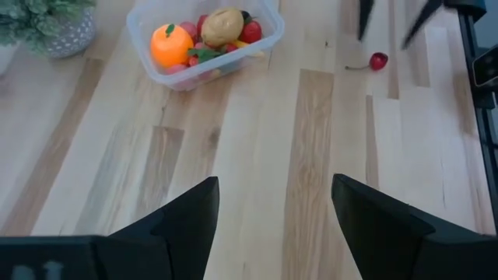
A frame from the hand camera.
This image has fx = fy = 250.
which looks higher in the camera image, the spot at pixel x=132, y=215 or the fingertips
the fingertips
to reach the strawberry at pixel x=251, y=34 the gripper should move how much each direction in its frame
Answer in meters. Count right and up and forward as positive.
(-0.011, 0.077, 0.267)
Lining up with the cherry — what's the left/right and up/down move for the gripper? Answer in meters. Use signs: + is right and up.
(0.158, 0.047)
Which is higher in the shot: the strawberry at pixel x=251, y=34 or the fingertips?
the strawberry at pixel x=251, y=34
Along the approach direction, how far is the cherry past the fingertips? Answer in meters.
0.254
